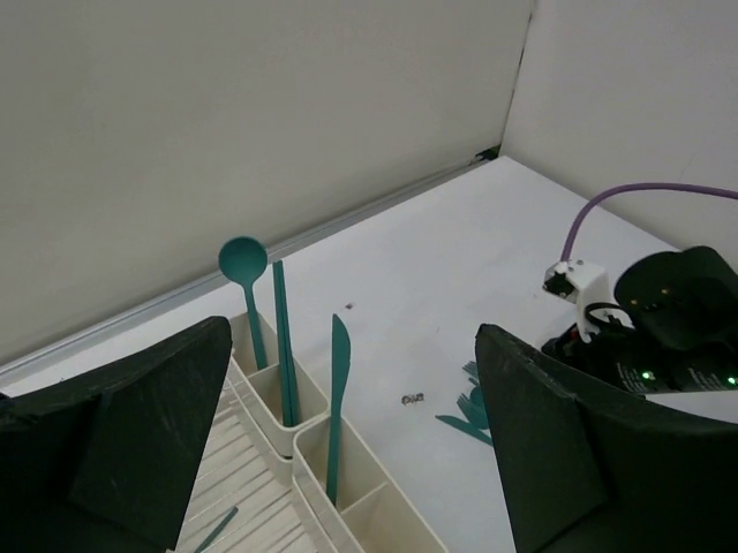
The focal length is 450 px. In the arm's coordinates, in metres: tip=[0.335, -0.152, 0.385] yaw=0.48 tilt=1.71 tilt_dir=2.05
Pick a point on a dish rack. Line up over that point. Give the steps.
Dish rack: at (283, 500)
Going straight down, the gripper lands at: (350, 533)
Offset right in the picture ≈ -0.070 m
Offset up in the picture ≈ 0.083 m
Picture right, in the arm's axes = (cos(yaw), sin(yaw)) = (cos(0.48), sin(0.48)) = (0.887, 0.462)
Picture up, in the arm's axes = (-sin(yaw), cos(yaw)) = (-0.462, 0.887)
Move = offset right * picture right + offset up * picture up = -0.070 * (0.887, 0.462) + 0.083 * (-0.462, 0.887) = (-0.100, 0.041) m
Target = tip + move = (0.335, -0.152) + (-0.100, 0.041) = (0.235, -0.111) m
Distance to move = sqrt((-0.100)^2 + 0.041^2) = 0.108 m
Lined up before the move (within 0.02 m)? 0.108 >= 0.02, so no
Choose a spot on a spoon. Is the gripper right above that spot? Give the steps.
Spoon: at (242, 258)
Going straight down, the gripper lands at: (350, 533)
Offset right in the picture ≈ -0.101 m
Offset up in the picture ≈ 0.204 m
Picture right, in the arm's axes = (cos(yaw), sin(yaw)) = (cos(0.48), sin(0.48)) = (0.887, 0.462)
Picture up, in the arm's axes = (-sin(yaw), cos(yaw)) = (-0.462, 0.887)
Move = offset right * picture right + offset up * picture up = -0.101 * (0.887, 0.462) + 0.204 * (-0.462, 0.887) = (-0.184, 0.134) m
Target = tip + move = (0.335, -0.152) + (-0.184, 0.134) = (0.151, -0.018) m
Distance to move = sqrt((-0.184)^2 + 0.134^2) = 0.228 m
Lined up (within 0.02 m)? 0.228 >= 0.02, so no
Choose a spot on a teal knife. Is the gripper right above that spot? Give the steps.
Teal knife: at (341, 342)
Going straight down, the gripper lands at: (350, 533)
Offset right in the picture ≈ -0.011 m
Offset up in the picture ≈ 0.115 m
Picture right, in the arm's axes = (cos(yaw), sin(yaw)) = (cos(0.48), sin(0.48)) = (0.887, 0.462)
Picture up, in the arm's axes = (-sin(yaw), cos(yaw)) = (-0.462, 0.887)
Move = offset right * picture right + offset up * picture up = -0.011 * (0.887, 0.462) + 0.115 * (-0.462, 0.887) = (-0.063, 0.097) m
Target = tip + move = (0.335, -0.152) + (-0.063, 0.097) = (0.272, -0.055) m
Distance to move = sqrt((-0.063)^2 + 0.097^2) = 0.116 m
Lined up (within 0.02 m)? 0.116 >= 0.02, so no
